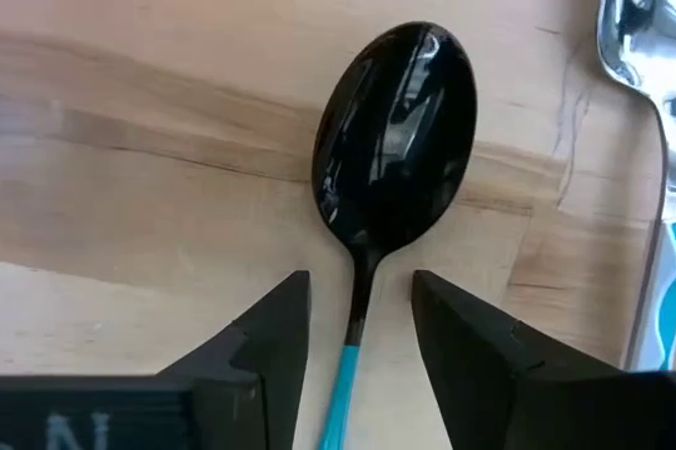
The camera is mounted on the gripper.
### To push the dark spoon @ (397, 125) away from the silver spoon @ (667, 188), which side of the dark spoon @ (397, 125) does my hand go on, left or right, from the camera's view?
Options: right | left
right

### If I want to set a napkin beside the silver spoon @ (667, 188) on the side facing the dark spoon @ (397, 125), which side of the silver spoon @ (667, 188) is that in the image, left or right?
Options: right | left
left

